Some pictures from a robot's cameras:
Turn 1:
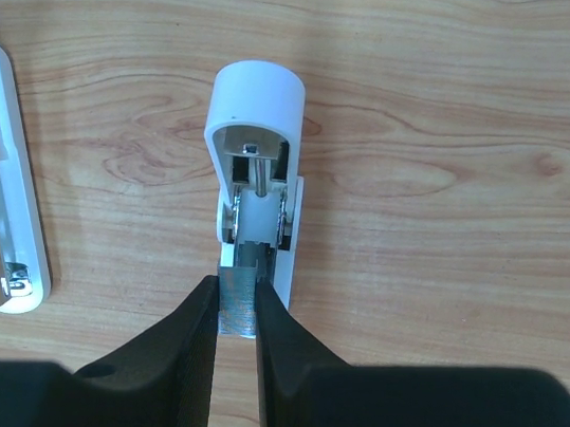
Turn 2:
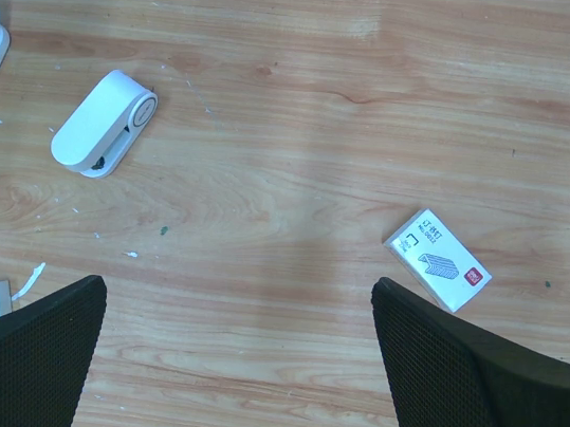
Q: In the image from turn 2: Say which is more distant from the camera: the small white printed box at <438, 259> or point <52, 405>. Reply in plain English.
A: Between point <52, 405> and the small white printed box at <438, 259>, the one that lies farther from the camera is the small white printed box at <438, 259>.
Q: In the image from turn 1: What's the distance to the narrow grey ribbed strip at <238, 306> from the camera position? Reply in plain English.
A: The z-distance from the camera to the narrow grey ribbed strip at <238, 306> is 0.147 m.
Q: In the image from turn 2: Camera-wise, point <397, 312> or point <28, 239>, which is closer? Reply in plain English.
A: Between point <397, 312> and point <28, 239>, the one that comes first in depth is point <397, 312>.
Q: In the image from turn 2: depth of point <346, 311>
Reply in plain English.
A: The camera sees point <346, 311> at a depth of 0.280 m.
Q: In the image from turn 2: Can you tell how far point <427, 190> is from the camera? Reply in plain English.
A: Point <427, 190> sits 0.282 m from the camera.
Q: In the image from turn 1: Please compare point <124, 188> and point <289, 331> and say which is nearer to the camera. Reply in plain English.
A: From the camera's viewpoint, the closer of point <124, 188> and point <289, 331> is point <289, 331>.
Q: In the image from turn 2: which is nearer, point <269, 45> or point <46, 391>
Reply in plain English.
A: Out of point <269, 45> and point <46, 391>, closest to the camera is point <46, 391>.
